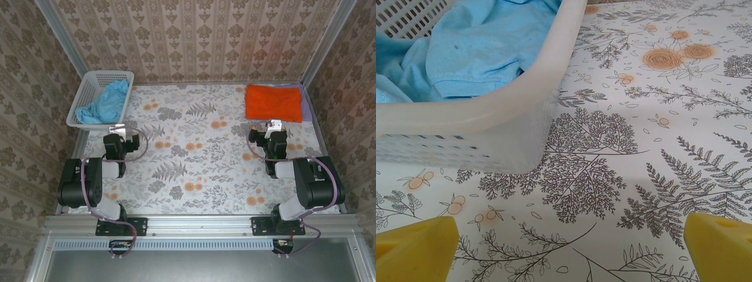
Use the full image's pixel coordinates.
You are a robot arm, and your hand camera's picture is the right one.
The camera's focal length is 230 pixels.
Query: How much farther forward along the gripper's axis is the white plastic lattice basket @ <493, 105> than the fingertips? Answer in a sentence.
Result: The approach depth from the fingertips to the white plastic lattice basket @ <493, 105> is about 0.9 centimetres.
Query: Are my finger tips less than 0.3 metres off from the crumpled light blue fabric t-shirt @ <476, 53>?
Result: yes
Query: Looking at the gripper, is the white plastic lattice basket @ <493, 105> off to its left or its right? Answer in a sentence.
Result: To line up with the white plastic lattice basket @ <493, 105>, the gripper must shift left.
